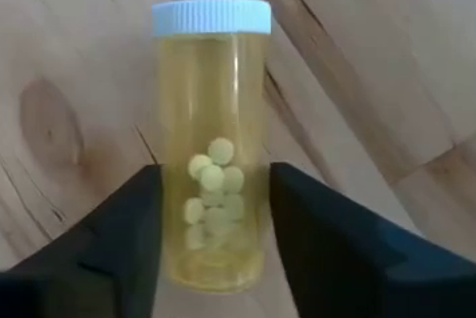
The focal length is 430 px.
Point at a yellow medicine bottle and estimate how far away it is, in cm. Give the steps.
Location: (211, 133)
Edges: (164, 144), (262, 144)
Size in the image = 262 − 164 = 98 px
Physical size ≈ 2.2 cm
Depth = focal length × physical size / size in the image = 430 × 2.2 / 98 = 9.7 cm
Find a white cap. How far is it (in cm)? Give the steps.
Location: (211, 18)
Edges: (152, 18), (271, 15)
Size in the image = √((271 − 152)² + (18 − 15)²) = 119 px
Physical size ≈ 2.5 cm
Depth = focal length × physical size / size in the image = 430 × 2.5 / 119 = 9.0 cm
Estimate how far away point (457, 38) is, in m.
0.101
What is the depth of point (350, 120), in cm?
10.6
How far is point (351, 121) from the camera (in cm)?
10.6
